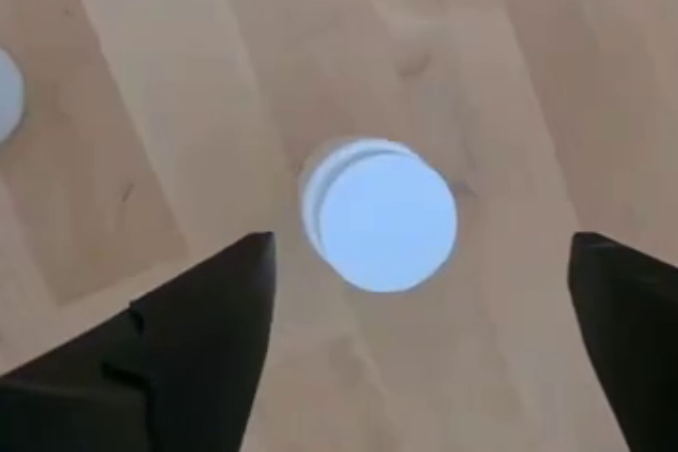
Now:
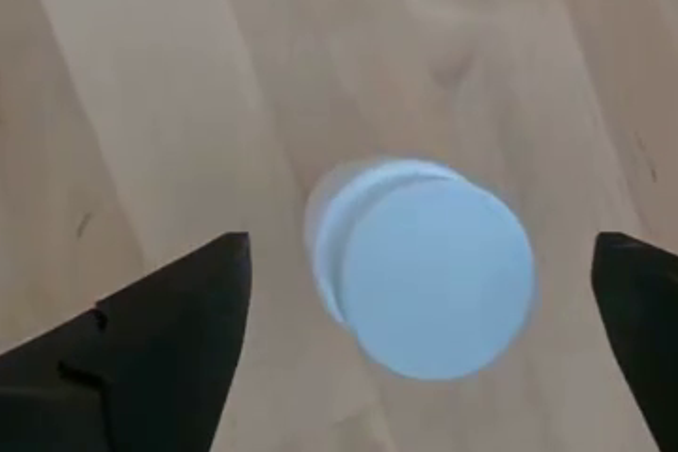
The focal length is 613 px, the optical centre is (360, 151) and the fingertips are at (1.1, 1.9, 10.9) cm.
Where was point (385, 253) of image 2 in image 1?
[349, 207]
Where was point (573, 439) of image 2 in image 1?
[515, 351]
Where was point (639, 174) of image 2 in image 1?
[567, 146]
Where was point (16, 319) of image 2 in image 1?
[77, 269]
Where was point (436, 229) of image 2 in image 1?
[385, 190]
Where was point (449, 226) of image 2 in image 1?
[394, 189]
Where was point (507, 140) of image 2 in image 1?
[458, 121]
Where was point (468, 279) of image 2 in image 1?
[408, 224]
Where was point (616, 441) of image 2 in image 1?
[551, 353]
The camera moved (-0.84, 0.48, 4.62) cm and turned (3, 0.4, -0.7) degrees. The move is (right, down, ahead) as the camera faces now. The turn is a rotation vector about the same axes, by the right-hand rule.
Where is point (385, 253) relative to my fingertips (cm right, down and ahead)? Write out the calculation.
Match in image 1: (349, 207)
Lens distortion: small
With the camera's turn undone = (349, 207) rotated by (-3, -0.4, 0.7) degrees = (344, 239)
Parallax in x = 344 - 385 = -41 px
Pixels from centre = 344 - 360 = -16 px
Depth = (focal length * move right - pixels from centre * move ahead) / parallax = (613 * (-0.84) - (-16) * 4.62) / (-41) = (-514.92 - (-73.92)) / (-41) = -441 / (-41) = 10.8 cm
Right of the camera = (x - centre x) * depth / focal length = (385 - 360) * 10.8 / 613 = 0.4 cm
Down from the camera = (y - centre y) * depth / focal length = (253 - 151) * 10.8 / 613 = 1.8 cm
From the fingertips = (right, down, depth) - fingertips = (0.4, 1.8, 10.8) - (1.1, 1.9, 10.9) = (-0.7, -0.1, -0.1) cm
Between the fingers? yes
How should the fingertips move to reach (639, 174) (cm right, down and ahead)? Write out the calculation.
Match in image 1: (567, 146)
Lens distortion: small
With the camera's turn undone = (567, 146) rotated by (-3, -0.4, 0.7) degrees = (562, 181)
Parallax in x = 562 - 639 = -77 px
Pixels from centre = 562 - 360 = 202 px
Depth = (focal length * move right - pixels from centre * move ahead) / parallax = (613 * (-0.84) - 202 * 4.62) / (-77) = (-514.92 - 933.24) / (-77) = -1448.16 / (-77) = 18.8 cm
Right of the camera = (x - centre x) * depth / focal length = (639 - 360) * 18.8 / 613 = 8.6 cm
Down from the camera = (y - centre y) * depth / focal length = (174 - 151) * 18.8 / 613 = 0.7 cm
From the fingertips = (right, down, depth) - fingertips = (8.6, 0.7, 18.8) - (1.1, 1.9, 10.9) = (7.5, -1.2, 7.9) cm
Between the fingers? no
